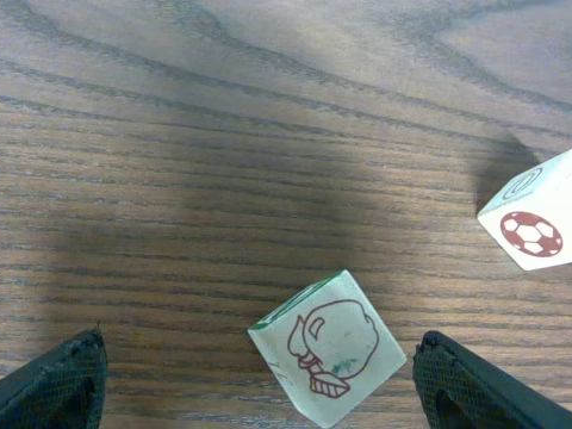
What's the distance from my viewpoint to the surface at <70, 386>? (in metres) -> 0.077
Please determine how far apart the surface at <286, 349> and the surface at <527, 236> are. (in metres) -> 0.105
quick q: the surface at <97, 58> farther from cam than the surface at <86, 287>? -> yep
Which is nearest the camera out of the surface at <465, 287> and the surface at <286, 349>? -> surface at <286, 349>
